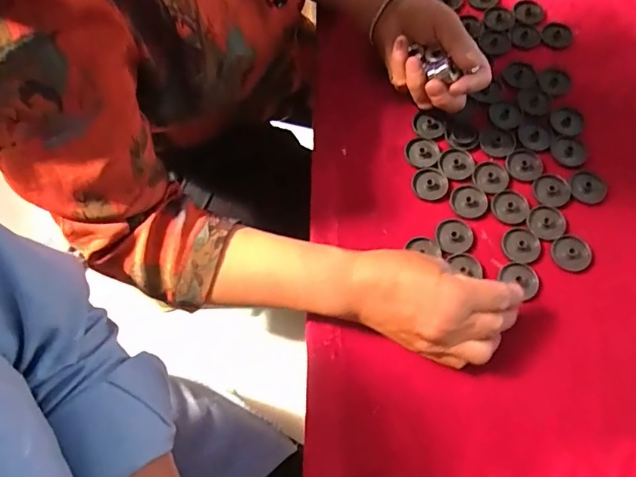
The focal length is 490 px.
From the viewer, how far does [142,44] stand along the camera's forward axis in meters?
0.349

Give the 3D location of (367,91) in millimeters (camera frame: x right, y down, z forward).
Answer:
(49, -144, 480)

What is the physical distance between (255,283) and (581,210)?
0.303 metres

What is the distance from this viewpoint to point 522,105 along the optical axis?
486mm

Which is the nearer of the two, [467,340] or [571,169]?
[467,340]

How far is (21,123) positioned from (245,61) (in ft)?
0.640

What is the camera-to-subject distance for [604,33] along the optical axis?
0.527 metres

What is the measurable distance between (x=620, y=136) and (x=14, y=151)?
1.694 ft

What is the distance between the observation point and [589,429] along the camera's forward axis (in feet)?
1.244

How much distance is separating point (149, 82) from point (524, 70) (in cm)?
36.6

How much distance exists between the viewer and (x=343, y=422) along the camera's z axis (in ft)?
1.283

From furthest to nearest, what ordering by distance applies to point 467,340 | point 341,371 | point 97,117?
point 341,371 > point 467,340 > point 97,117

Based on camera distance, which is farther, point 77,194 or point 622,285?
point 622,285

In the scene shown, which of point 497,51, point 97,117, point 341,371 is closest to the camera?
point 97,117

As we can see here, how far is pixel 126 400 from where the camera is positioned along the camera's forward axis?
13.09 inches

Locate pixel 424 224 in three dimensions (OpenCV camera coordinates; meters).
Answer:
(0.096, -0.013, 0.443)

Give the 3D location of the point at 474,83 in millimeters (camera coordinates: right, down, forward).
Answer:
(132, -131, 414)

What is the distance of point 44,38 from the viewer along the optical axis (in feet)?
0.933

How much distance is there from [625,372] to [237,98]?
409 millimetres

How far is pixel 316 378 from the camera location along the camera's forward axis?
39.6cm

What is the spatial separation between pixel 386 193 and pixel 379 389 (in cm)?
17.5

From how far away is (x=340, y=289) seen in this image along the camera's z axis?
1.209ft
